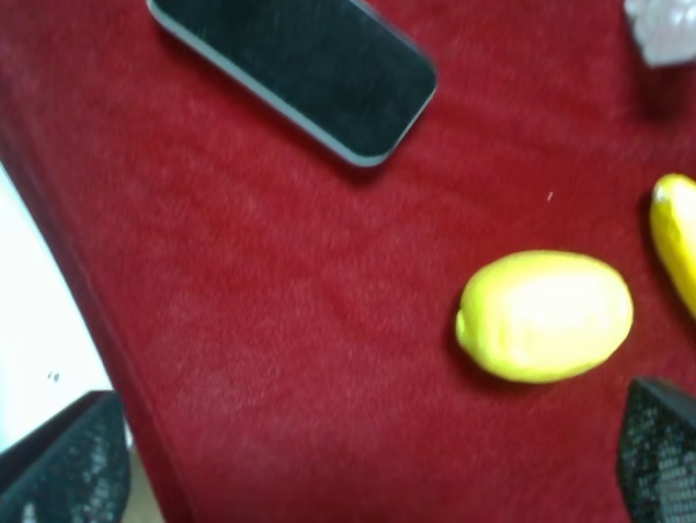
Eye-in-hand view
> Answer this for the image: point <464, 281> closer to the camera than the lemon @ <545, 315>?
no
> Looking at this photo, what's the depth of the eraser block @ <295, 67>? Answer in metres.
approx. 0.30 metres
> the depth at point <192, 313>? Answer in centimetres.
approx. 34 centimetres
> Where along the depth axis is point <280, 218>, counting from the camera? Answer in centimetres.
approx. 33 centimetres
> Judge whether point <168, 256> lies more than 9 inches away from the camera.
yes
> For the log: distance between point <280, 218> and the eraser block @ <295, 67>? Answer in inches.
approx. 3 inches
